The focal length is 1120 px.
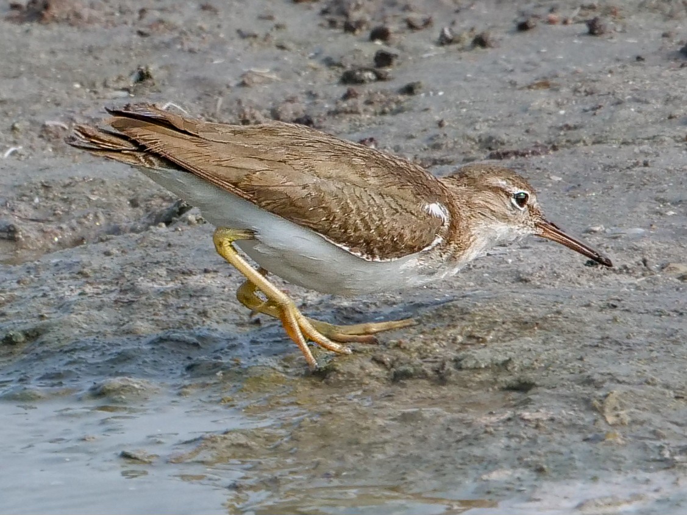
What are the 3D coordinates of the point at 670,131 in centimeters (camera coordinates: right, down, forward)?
(279, -107, 957)

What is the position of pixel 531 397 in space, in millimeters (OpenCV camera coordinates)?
(1021, 762, 6086)

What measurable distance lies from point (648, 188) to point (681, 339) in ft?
7.99

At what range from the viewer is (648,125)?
9.74 m

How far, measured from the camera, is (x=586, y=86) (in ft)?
34.7

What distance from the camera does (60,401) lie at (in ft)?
22.4

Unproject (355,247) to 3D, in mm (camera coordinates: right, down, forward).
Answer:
(71, -57, 6531)

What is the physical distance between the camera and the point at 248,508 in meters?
5.37

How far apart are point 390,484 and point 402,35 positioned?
7.74 metres

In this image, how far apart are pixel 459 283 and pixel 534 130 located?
2.65 meters

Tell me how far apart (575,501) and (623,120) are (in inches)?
214

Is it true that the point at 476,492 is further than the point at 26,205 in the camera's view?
No

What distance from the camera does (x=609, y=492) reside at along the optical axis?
5207 mm

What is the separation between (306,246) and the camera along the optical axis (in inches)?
255

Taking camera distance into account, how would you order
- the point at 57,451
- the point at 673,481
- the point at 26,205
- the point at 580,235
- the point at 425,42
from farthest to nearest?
the point at 425,42 → the point at 26,205 → the point at 580,235 → the point at 57,451 → the point at 673,481

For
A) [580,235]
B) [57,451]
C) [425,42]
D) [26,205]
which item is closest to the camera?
[57,451]

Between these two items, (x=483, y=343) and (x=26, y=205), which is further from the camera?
(x=26, y=205)

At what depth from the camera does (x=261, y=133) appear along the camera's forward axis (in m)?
6.77

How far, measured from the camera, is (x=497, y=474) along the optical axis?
17.8 ft

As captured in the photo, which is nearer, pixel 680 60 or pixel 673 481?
pixel 673 481

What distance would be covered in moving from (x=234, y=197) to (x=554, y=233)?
2.34 m

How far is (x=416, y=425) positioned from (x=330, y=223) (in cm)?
129

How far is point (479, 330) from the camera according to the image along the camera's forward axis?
7008 mm
